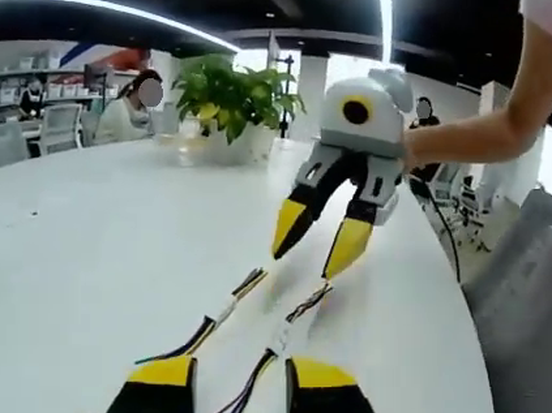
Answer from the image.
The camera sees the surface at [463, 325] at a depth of 8.7 in.
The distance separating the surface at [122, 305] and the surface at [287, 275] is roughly 6.3 in.
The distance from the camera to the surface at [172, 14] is 144.9 in.
